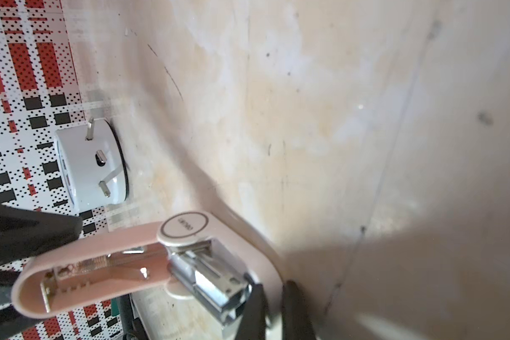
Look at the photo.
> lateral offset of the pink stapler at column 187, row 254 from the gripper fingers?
3.2 cm to the left
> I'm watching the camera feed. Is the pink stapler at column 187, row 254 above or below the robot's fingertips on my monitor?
Above
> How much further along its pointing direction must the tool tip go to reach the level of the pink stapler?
Approx. 2.2 cm
